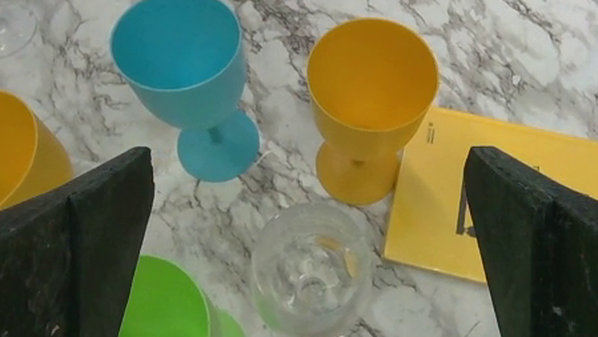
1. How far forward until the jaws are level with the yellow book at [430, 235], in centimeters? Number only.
10.2
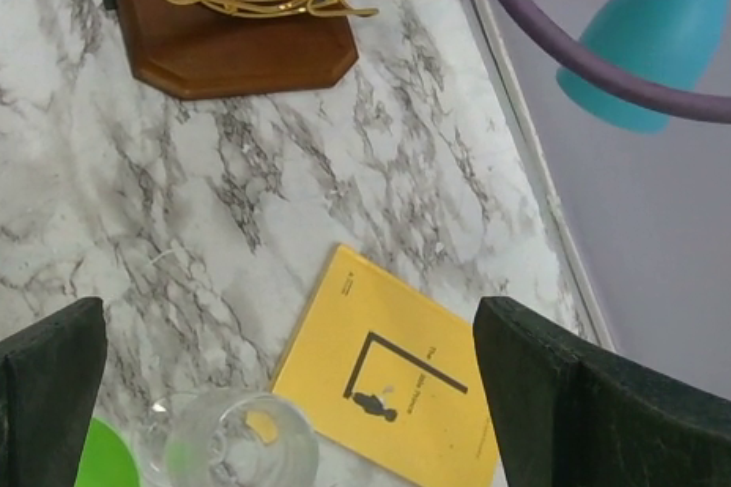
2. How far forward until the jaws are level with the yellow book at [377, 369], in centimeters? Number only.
15.8
